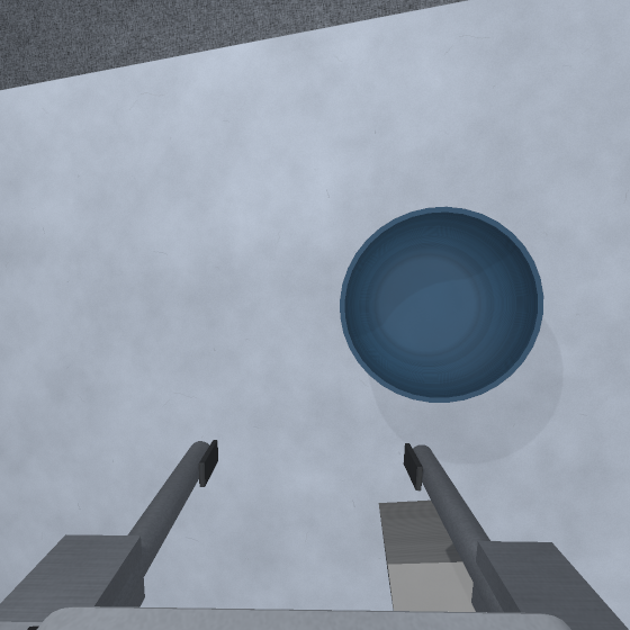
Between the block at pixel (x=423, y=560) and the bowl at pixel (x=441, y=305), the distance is 146 mm.
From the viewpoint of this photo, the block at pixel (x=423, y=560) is 162 mm away.
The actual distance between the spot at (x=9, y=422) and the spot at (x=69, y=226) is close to 167 mm.
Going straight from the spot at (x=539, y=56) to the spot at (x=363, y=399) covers 245 mm.
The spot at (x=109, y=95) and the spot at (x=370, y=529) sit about 367 mm from each other.
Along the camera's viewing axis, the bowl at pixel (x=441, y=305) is 196 mm out.
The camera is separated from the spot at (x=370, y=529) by 214 mm.
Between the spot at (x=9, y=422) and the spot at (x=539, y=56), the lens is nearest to the spot at (x=539, y=56).
